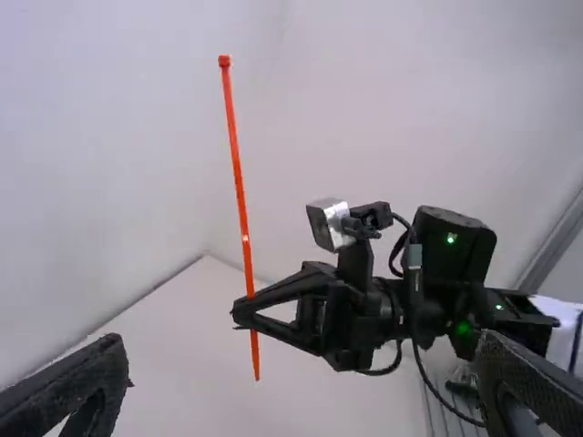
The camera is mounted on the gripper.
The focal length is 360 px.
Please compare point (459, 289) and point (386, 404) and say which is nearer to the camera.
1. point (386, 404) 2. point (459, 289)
2.
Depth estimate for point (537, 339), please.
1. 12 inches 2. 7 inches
1.
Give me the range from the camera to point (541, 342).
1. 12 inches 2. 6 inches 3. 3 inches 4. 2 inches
1.
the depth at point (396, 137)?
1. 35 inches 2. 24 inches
1.
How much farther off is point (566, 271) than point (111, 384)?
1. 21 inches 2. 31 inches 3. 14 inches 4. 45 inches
2.
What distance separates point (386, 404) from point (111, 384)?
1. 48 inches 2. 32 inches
2.
